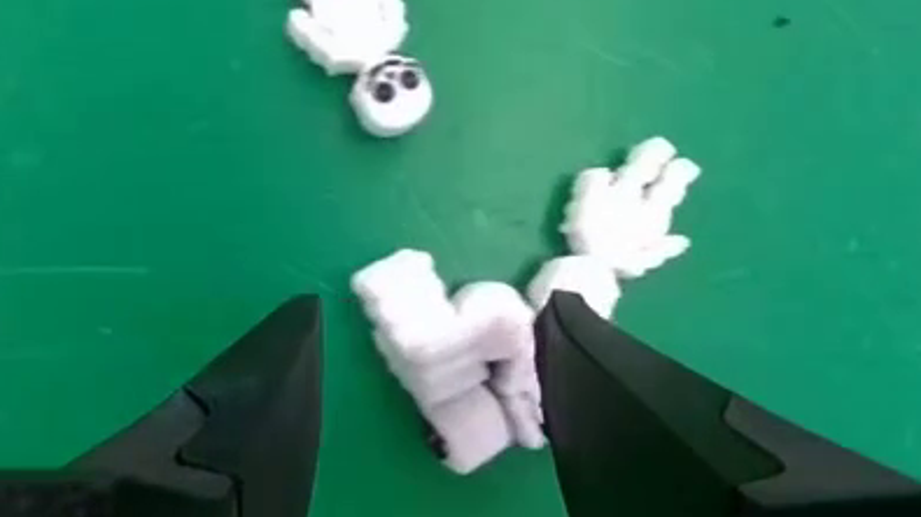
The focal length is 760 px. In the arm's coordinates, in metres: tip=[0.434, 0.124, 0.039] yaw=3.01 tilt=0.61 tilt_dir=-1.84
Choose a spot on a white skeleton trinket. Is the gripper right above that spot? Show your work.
White skeleton trinket: pixel (451, 359)
Going straight down, the gripper lands at: (431, 327)
Gap right in the image ≈ 0.004 m
Gap up in the image ≈ -0.005 m
Image right, in the arm's axes = (cos(yaw), sin(yaw)) = (cos(3.01), sin(3.01)) = (-0.991, 0.131)
Image up, in the arm's axes = (-sin(yaw), cos(yaw)) = (-0.131, -0.991)
Move = gap right × image right + gap up × image up = 0.004 × (-0.991, 0.131) + (-0.005) × (-0.131, -0.991) = (-0.003, 0.005) m
Goal = tip + move = (0.434, 0.124) + (-0.003, 0.005) = (0.431, 0.129) m
Distance to move = √((-0.003)² + 0.005²) = 0.006 m
Lined up (within 0.02 m)? 0.006 < 0.02, so yes
